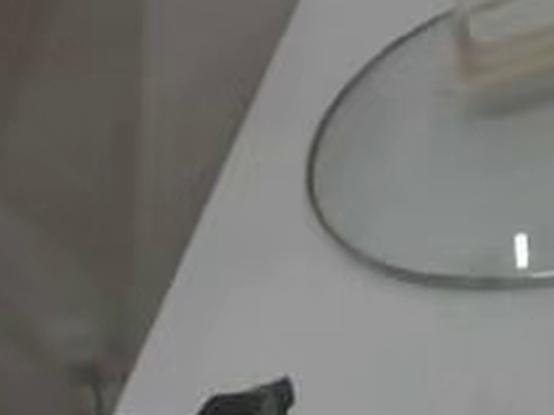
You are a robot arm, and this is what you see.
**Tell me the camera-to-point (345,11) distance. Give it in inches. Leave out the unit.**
24.7

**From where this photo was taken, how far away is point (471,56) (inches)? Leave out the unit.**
16.7

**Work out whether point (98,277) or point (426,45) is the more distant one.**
point (98,277)

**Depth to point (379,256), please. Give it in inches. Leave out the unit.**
15.2

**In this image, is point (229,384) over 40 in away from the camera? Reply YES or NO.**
NO

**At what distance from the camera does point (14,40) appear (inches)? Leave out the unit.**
34.5

